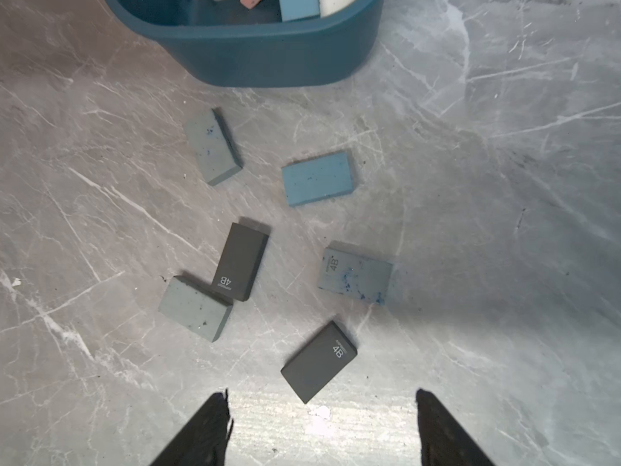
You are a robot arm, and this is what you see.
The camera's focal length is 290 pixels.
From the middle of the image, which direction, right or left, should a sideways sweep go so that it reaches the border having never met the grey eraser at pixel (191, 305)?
Right

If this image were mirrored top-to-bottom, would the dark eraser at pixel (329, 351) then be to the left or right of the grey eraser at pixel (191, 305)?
Right

